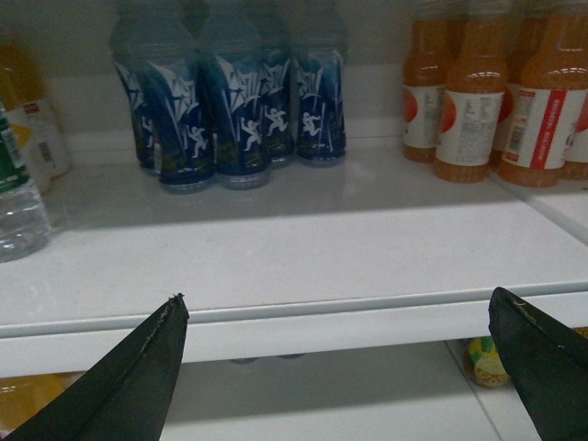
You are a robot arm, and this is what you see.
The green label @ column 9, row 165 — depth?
Approximately 29.6 centimetres
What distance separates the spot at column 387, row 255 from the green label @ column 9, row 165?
Approximately 32.0 centimetres
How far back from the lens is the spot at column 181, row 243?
Approximately 34.0 centimetres
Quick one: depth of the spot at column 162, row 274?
Approximately 29.8 centimetres
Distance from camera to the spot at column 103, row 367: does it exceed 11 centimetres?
Nope
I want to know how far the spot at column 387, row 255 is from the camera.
Approximately 31.3 centimetres
